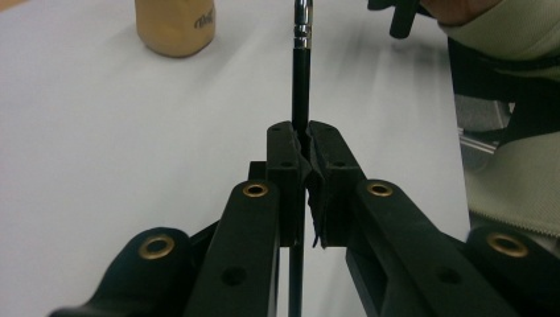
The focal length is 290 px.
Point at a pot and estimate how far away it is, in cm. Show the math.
Pixel: (176, 25)
Endpoints: (138, 29), (214, 29)
Apparent size = 214 − 138 = 76 px
Real size ≈ 7.6 cm
Depth = focal length × real size / apparent size = 290 × 7.6 / 76 = 29.0 cm
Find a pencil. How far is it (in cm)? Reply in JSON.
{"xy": [300, 73], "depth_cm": 9.5}
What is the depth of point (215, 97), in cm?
27.1
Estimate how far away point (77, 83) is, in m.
0.260
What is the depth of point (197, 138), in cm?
23.5
